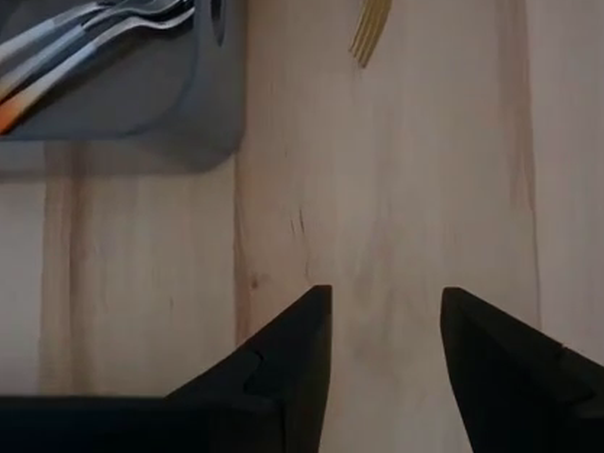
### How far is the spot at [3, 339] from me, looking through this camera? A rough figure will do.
0.23m.

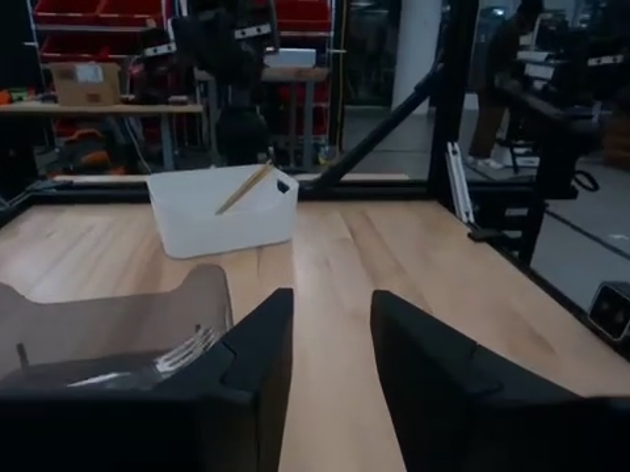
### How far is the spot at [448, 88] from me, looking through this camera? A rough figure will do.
0.73m.

